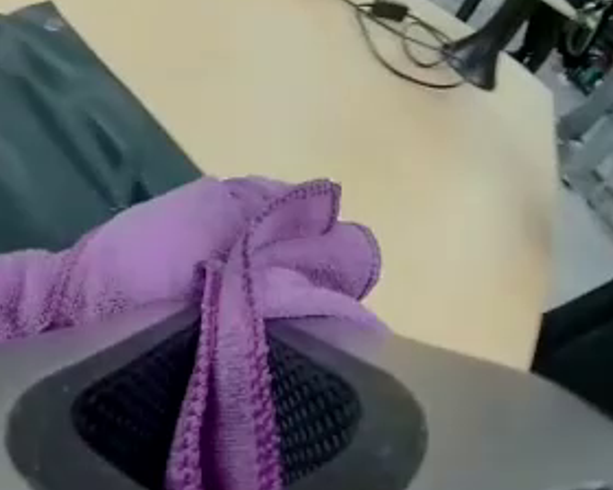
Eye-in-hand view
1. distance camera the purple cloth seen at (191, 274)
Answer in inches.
Approximately 4.3 inches.
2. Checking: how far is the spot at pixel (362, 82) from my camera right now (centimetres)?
Approximately 31.2 centimetres.
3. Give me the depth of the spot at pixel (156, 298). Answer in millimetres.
Approximately 106 millimetres.
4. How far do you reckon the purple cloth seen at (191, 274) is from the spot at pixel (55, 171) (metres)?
Approximately 0.112 metres.
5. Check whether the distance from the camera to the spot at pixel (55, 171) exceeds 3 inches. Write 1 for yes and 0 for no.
1
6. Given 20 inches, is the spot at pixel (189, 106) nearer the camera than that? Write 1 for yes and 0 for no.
1
